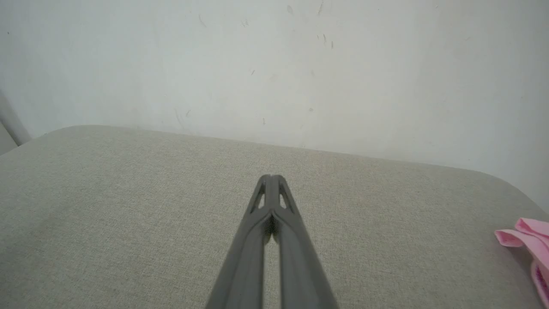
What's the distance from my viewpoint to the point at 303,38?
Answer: Roughly 45.7cm from the viewpoint.
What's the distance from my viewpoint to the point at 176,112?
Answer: Roughly 62.6cm from the viewpoint.
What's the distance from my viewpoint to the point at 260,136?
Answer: Roughly 61.7cm from the viewpoint.
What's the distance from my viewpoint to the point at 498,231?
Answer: Roughly 26.5cm from the viewpoint.
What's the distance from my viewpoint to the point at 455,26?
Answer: Roughly 39.0cm from the viewpoint.
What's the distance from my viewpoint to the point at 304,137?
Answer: Roughly 59.1cm from the viewpoint.
